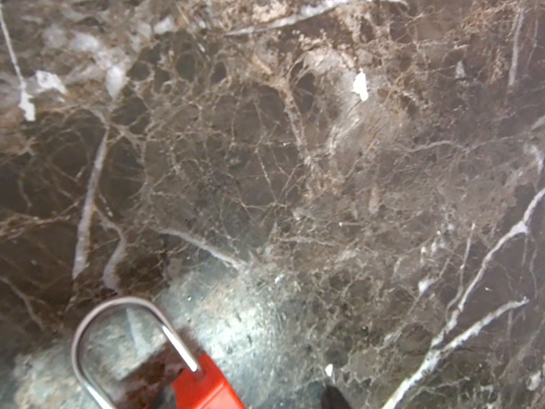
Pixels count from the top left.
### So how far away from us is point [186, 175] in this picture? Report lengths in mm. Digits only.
129

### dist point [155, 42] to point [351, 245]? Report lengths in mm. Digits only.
113

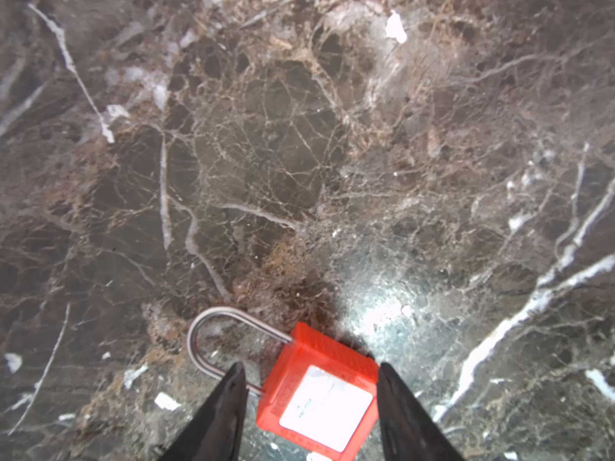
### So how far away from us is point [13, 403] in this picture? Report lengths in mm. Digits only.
119

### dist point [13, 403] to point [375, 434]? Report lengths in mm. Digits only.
172

